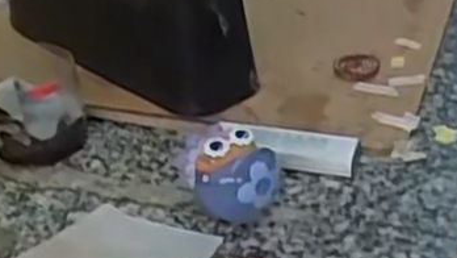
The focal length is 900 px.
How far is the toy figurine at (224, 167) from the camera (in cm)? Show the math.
Edges: (232, 126), (232, 222)
Real span ≈ 4.8 cm
Span in the image = 222 − 126 = 96 px
Depth = focal length × real span ÷ span in the image = 900 × 4.8 ÷ 96 = 45.0 cm
